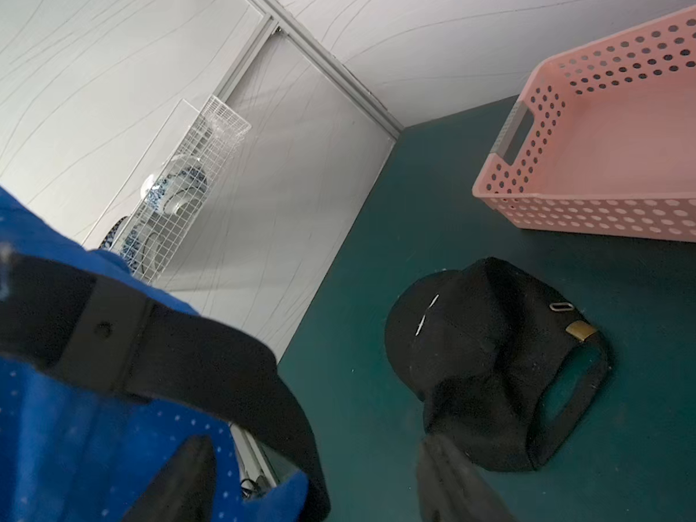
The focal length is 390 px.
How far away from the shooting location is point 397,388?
1.809 ft

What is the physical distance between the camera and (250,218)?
820 millimetres

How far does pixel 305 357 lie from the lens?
0.75 metres

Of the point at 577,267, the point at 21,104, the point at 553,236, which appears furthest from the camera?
the point at 21,104

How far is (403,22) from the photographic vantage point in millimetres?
685

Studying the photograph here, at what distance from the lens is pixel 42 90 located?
2.004 feet

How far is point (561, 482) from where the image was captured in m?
0.37

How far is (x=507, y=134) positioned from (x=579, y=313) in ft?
0.72

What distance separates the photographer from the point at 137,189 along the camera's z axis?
0.70m

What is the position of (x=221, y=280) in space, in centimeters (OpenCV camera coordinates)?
(-26.8, 3.7, 80.5)

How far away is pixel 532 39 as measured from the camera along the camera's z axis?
1.994 feet

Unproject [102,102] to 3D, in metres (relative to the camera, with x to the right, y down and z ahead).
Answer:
(-0.451, -0.273, 0.659)

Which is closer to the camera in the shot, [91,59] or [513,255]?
[513,255]

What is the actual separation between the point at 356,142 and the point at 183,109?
395mm

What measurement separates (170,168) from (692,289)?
661mm

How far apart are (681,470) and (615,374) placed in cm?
7.8

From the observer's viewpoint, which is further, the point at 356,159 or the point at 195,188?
the point at 356,159

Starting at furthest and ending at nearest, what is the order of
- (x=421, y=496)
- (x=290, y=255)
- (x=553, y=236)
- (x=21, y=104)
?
1. (x=290, y=255)
2. (x=21, y=104)
3. (x=553, y=236)
4. (x=421, y=496)

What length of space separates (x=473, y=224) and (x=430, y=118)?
0.36 m

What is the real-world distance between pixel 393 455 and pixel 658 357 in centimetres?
28.8

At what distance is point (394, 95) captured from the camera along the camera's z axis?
2.827 ft

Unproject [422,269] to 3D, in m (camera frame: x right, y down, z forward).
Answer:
(0.116, 0.010, 0.639)
